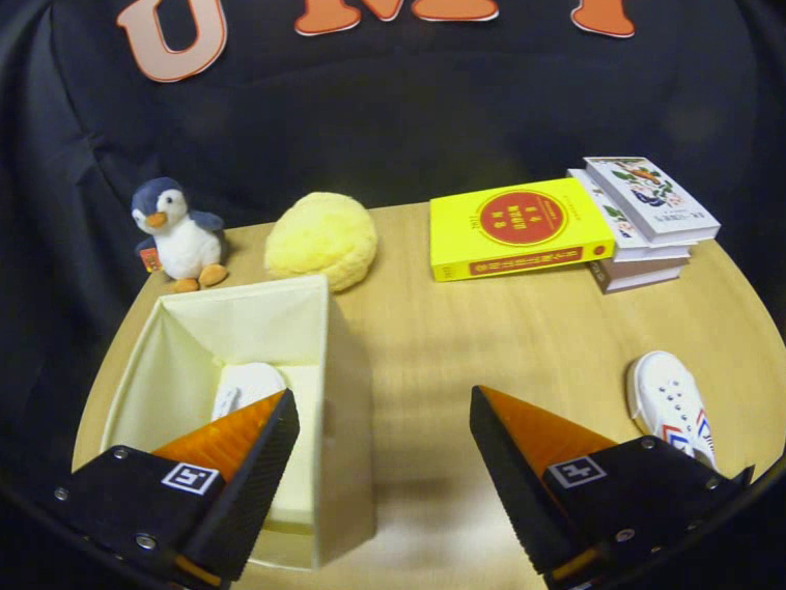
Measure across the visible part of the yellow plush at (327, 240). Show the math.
Physical size ≈ 14.5 cm
Edge pixels: (274, 227), (375, 252)
Size in the image = √((375 - 274)² + (252 - 227)²) = 104 px
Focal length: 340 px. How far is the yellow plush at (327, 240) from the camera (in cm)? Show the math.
Distance = focal length · physical size / size in the image = 340 · 14.5 / 104 = 47.4 cm
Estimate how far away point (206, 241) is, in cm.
55.7
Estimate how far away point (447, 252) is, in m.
0.467
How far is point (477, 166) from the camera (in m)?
0.651
